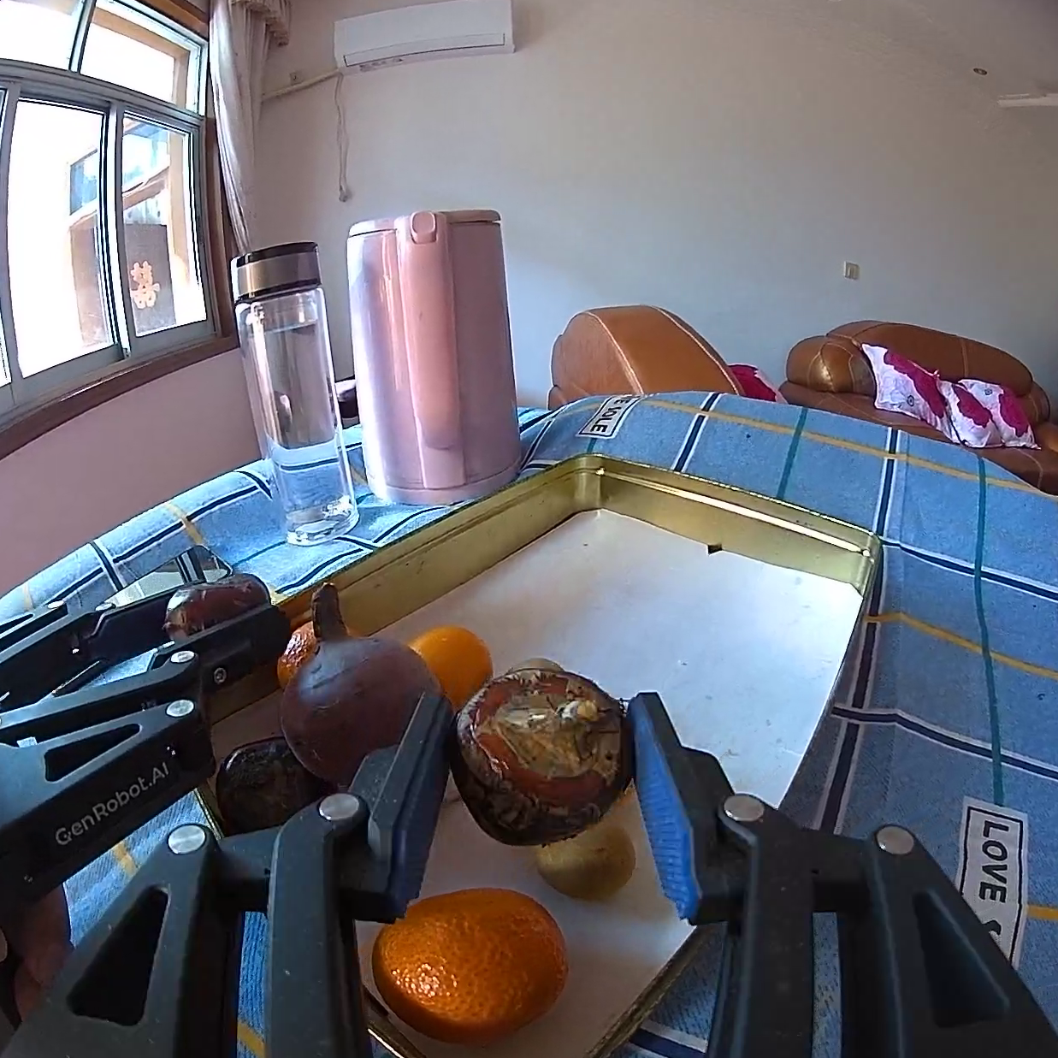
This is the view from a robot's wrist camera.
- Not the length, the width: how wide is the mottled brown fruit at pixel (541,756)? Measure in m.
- Around 0.037 meters, I'd say.
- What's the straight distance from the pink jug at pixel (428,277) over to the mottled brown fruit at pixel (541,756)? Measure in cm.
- The distance is about 27.9 centimeters.
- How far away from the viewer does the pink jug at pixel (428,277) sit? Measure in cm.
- I'd estimate 27.1 centimeters.
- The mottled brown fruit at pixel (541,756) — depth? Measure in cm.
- It's about 10.0 centimeters away.
